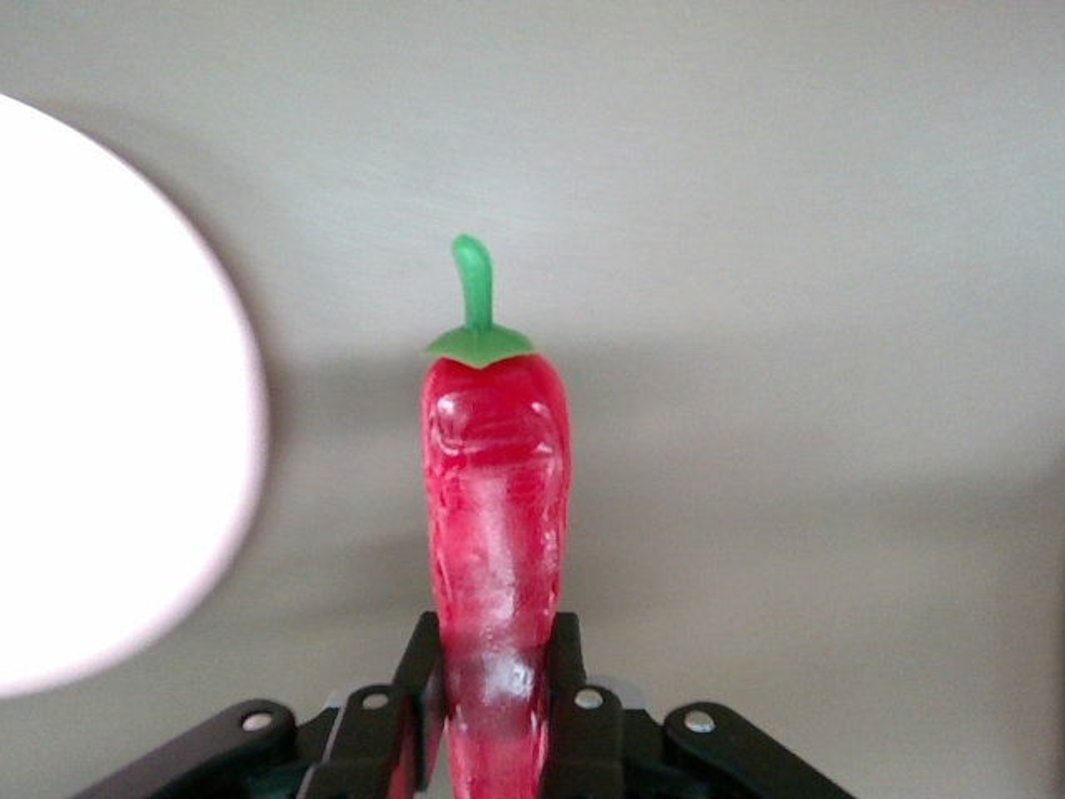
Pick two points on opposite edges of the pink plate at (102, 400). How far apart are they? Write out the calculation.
Actual size ~ 16.7 cm
Opposite edges: (133, 170), (133, 653)
Size in pixels = 653 - 170 = 483 px
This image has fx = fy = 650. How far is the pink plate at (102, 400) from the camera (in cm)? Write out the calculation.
Depth = focal length * actual size / size in pixels = 650 * 16.7 / 483 = 22.5 cm
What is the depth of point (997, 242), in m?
0.26
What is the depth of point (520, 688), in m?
0.14
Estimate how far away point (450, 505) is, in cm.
12.9
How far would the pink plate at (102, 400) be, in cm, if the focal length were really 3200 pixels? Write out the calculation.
Depth = focal length * actual size / size in pixels = 3200 * 16.7 / 483 = 110.6 cm
